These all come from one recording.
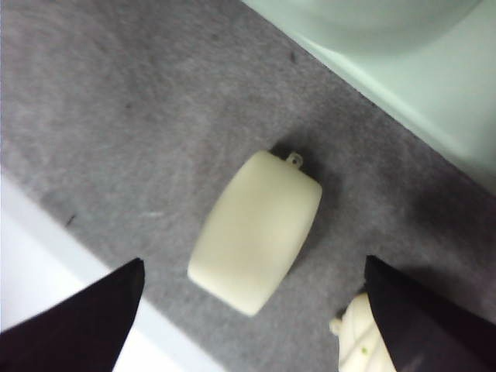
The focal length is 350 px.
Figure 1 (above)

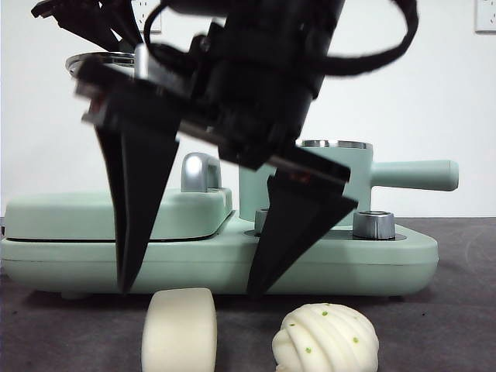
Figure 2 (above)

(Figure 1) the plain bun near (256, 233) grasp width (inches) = 1.4
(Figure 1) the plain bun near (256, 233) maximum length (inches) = 2.7
